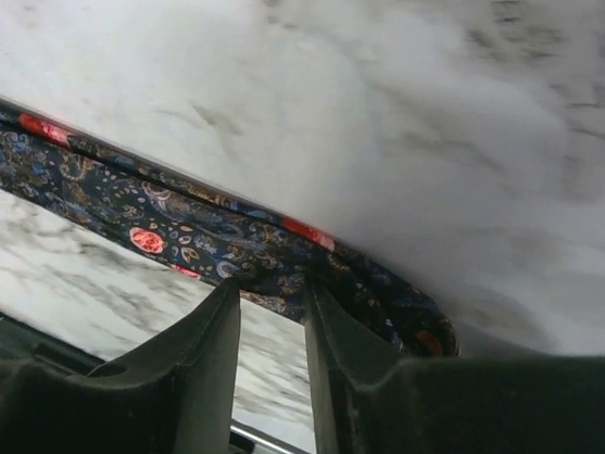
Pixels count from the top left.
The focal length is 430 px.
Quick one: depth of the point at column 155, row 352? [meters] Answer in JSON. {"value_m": 0.083}
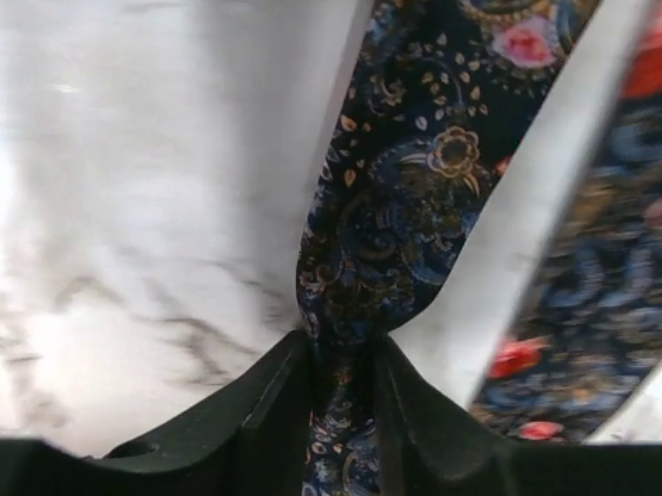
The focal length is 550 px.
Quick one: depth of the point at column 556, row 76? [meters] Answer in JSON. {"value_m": 0.095}
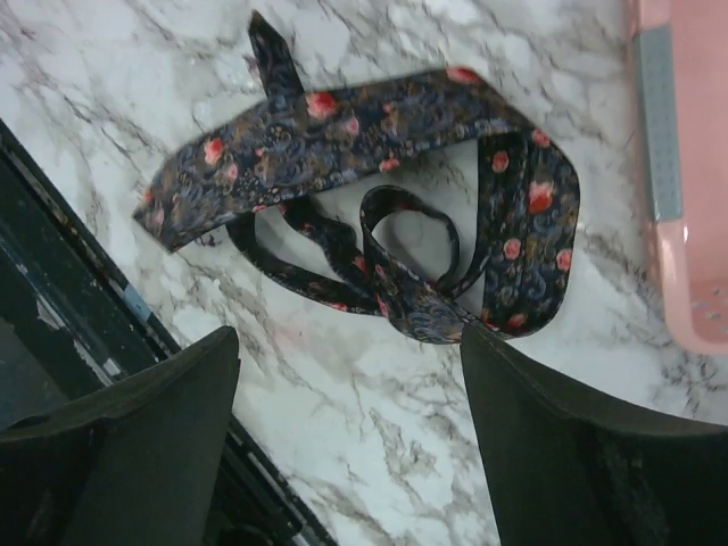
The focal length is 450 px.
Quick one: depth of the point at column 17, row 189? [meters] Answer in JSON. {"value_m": 0.397}
